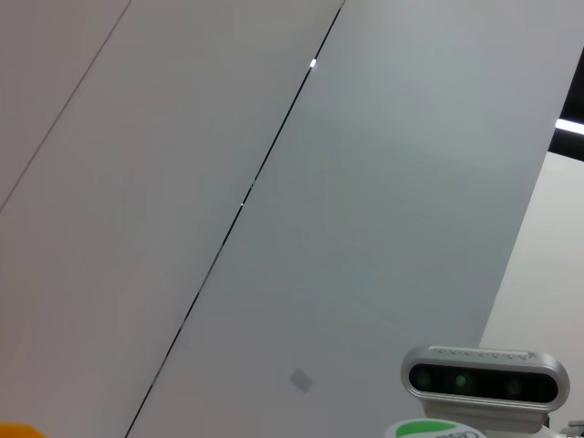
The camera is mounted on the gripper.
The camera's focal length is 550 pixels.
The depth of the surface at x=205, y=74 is 26.1 inches.
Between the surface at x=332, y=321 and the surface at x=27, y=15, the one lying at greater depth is the surface at x=332, y=321.
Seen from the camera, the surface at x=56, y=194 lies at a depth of 20.3 inches.
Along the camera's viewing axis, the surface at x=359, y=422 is 29.3 inches out.
